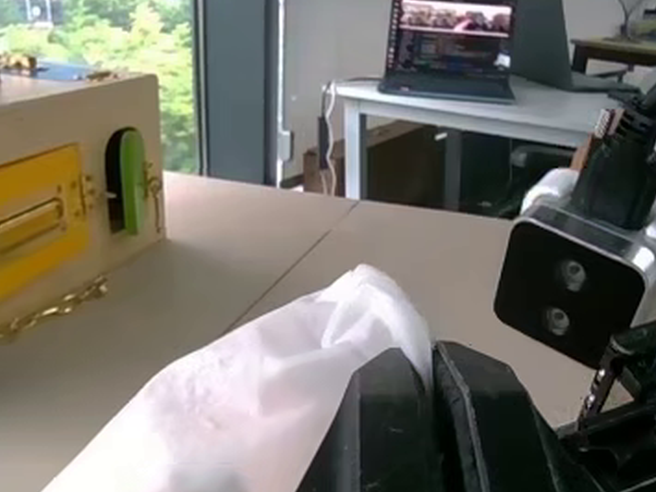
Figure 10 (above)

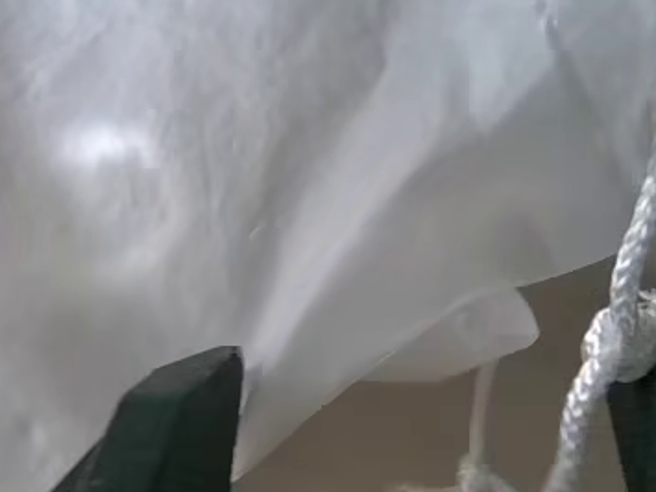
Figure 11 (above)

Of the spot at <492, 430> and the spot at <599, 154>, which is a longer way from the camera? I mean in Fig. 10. The spot at <599, 154>.
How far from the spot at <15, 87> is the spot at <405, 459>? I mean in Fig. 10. 46.0 cm.
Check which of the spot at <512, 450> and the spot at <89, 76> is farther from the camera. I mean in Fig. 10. The spot at <89, 76>.
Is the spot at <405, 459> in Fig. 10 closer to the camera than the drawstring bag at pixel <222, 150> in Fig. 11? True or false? True.
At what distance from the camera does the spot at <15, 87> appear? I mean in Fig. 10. 46.5 cm.
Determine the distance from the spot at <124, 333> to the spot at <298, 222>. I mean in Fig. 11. 3.0 cm.
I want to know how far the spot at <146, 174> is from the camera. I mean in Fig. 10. 54.3 cm.
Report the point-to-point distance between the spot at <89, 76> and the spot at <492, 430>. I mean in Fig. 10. 48.7 cm.
